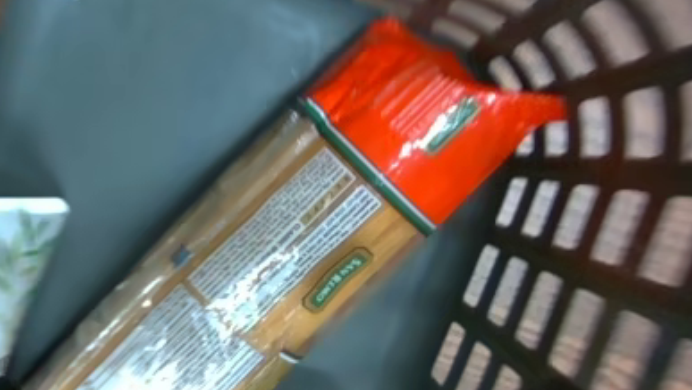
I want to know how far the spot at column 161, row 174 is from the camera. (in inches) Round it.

10

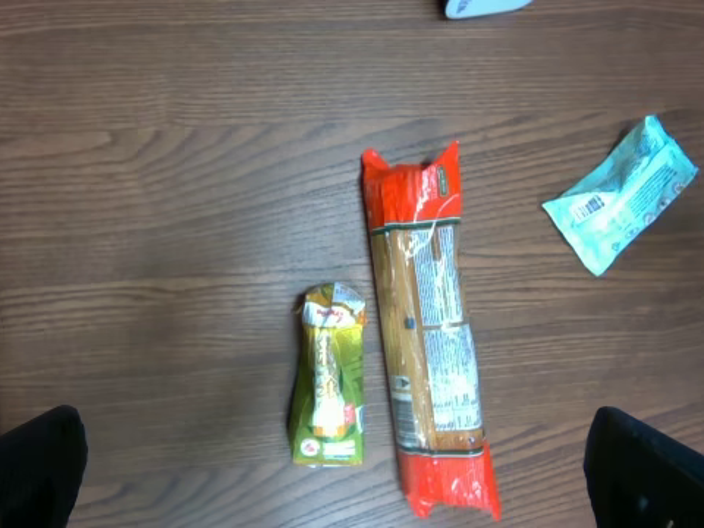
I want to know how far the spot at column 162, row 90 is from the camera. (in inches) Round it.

15

